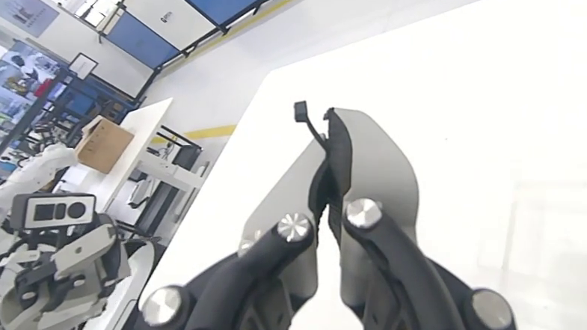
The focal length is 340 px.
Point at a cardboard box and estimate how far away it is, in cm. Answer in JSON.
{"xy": [102, 144], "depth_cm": 158.8}
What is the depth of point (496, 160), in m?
0.332
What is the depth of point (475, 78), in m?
0.400
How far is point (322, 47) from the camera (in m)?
2.186
